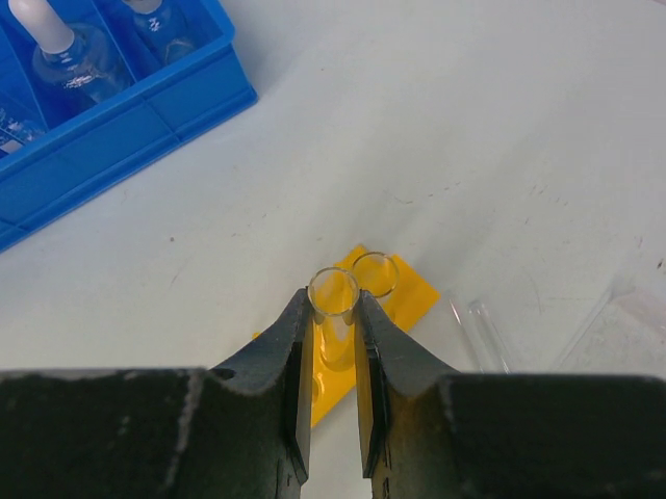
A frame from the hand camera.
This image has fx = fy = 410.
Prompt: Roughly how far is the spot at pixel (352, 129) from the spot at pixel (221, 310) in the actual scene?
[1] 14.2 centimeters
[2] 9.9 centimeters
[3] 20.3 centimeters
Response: [3] 20.3 centimeters

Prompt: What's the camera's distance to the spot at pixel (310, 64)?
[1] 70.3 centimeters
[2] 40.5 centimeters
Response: [2] 40.5 centimeters

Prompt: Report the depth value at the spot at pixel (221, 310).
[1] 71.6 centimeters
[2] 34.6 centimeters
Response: [2] 34.6 centimeters

